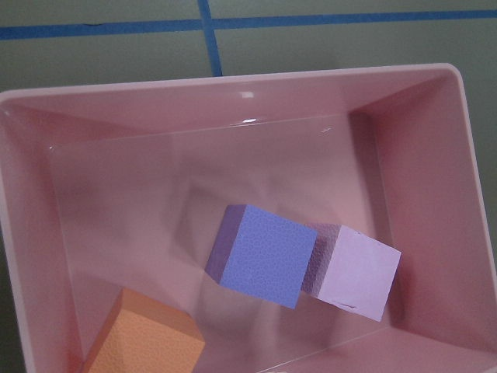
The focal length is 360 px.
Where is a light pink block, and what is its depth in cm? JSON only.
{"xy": [352, 267], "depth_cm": 29.1}
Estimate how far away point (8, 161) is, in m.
0.193
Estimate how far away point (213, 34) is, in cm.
33.0
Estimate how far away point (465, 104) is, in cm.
28.6
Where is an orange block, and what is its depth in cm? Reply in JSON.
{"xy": [145, 336], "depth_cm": 23.7}
